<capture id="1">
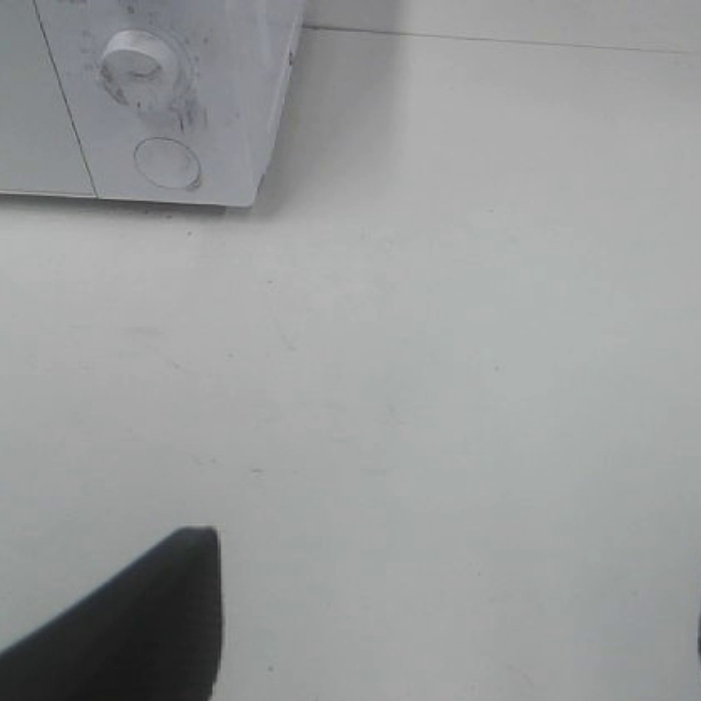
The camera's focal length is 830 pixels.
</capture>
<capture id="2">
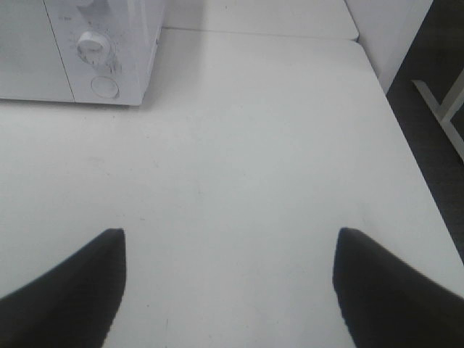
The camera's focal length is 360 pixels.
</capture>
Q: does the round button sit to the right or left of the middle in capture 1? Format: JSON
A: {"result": "left"}
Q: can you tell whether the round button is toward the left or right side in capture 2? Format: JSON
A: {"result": "left"}
